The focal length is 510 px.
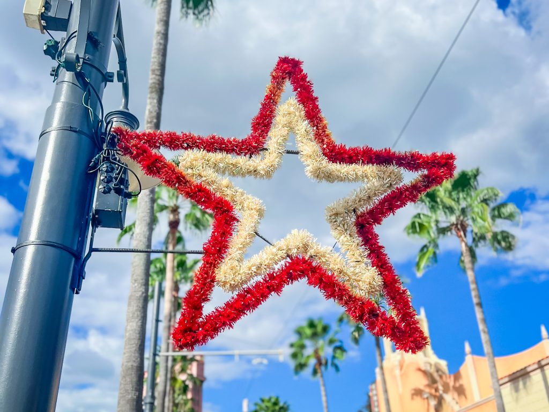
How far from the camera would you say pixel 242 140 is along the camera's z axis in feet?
14.4

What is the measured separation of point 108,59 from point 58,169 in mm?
1173

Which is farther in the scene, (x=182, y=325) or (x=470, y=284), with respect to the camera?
(x=470, y=284)

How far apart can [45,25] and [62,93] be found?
90 centimetres

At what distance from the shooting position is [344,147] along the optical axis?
4.39 metres

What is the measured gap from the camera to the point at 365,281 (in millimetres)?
3828

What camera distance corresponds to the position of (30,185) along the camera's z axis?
343 centimetres

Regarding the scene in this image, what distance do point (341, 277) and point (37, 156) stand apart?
2333 mm

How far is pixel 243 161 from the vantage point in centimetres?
425

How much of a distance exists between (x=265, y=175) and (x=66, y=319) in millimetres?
1927

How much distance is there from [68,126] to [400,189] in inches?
104

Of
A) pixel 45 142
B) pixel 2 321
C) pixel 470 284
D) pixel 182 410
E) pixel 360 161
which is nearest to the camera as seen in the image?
pixel 2 321

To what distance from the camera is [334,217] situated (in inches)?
164

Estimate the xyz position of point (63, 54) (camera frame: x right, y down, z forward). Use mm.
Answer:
(-1565, -1120, 3783)

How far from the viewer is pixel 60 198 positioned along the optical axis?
333cm

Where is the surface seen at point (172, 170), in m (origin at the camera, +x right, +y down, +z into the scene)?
(-0.80, -0.28, 3.99)

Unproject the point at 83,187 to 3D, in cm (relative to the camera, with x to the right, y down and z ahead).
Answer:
(-133, -13, 356)

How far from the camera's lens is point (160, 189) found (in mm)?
20406

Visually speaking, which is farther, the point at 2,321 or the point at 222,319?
the point at 222,319

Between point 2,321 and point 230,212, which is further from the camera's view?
point 230,212

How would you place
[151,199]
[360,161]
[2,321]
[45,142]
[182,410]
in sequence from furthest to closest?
[182,410] > [151,199] > [360,161] > [45,142] > [2,321]

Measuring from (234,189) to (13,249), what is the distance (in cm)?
167

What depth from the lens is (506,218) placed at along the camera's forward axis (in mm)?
22047
